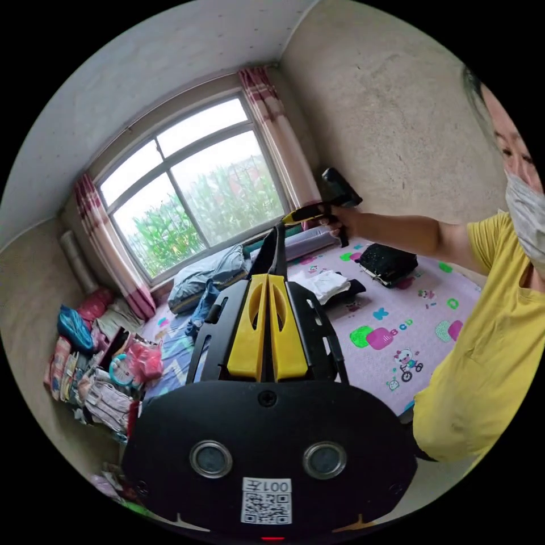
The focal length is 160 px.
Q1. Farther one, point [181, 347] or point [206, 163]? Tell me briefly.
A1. Between point [181, 347] and point [206, 163], the greater distance from the camera belongs to point [206, 163].

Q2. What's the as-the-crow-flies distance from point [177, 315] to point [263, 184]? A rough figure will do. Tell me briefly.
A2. Point [177, 315] and point [263, 184] are 1.9 m apart.

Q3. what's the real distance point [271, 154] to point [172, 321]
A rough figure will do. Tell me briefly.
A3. Point [172, 321] lies at a distance from point [271, 154] of about 2.3 m.

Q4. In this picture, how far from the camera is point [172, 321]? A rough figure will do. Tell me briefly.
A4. Along the camera's viewing axis, point [172, 321] is 1.2 m out.

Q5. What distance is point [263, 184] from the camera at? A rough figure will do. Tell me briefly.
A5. Point [263, 184] has a depth from the camera of 2.0 m.

